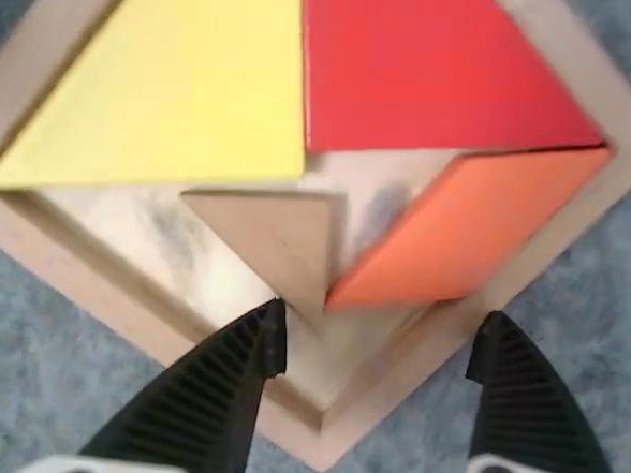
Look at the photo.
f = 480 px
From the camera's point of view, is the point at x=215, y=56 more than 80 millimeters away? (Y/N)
Y
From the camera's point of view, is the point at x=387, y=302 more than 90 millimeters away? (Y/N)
Y
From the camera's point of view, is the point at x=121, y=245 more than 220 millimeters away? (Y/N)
N
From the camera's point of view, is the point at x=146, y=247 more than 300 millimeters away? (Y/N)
N
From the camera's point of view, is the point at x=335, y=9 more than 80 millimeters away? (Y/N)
Y
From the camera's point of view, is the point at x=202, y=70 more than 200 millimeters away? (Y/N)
N
